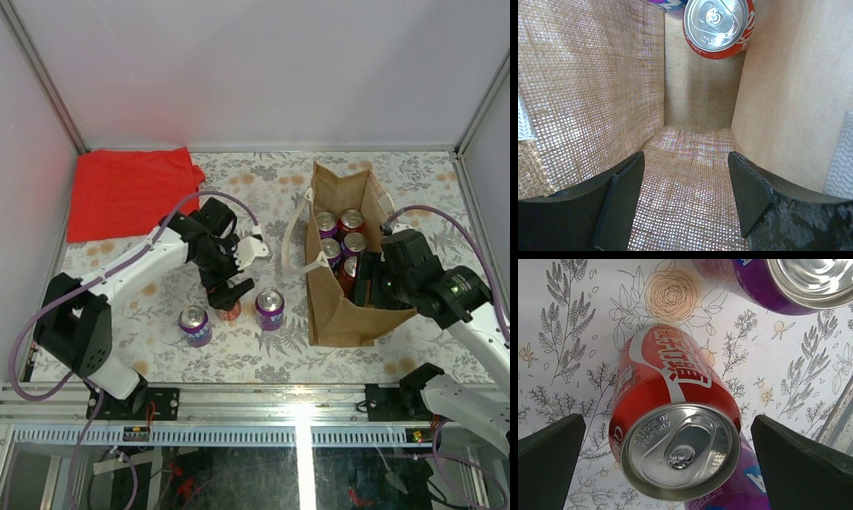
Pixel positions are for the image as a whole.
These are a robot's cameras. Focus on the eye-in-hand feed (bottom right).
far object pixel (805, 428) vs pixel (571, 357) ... pixel (805, 428)
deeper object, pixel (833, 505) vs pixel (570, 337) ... pixel (570, 337)
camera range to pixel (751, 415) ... 265 millimeters
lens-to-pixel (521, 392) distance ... 218 millimeters
